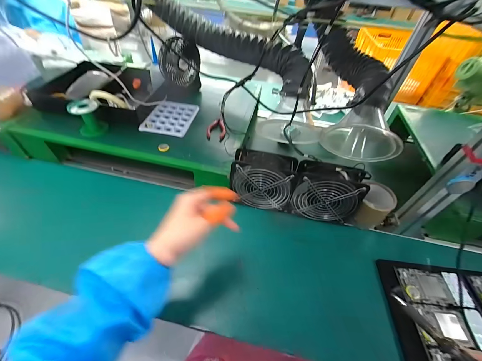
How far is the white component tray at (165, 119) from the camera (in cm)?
63.9
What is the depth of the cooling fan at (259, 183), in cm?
52.5
